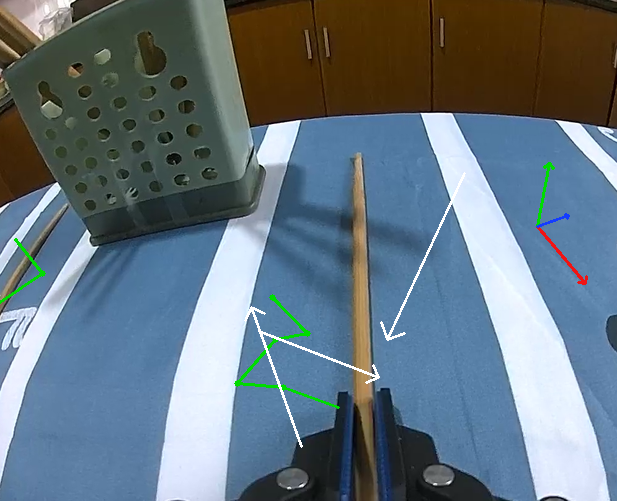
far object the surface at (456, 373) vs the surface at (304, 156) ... The surface at (304, 156)
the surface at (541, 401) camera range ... 4.4 in
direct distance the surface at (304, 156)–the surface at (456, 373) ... 7.8 in
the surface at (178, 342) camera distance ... 6.5 in
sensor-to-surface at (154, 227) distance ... 9.4 in
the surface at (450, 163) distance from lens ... 9.7 in
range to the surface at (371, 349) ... 5.6 in
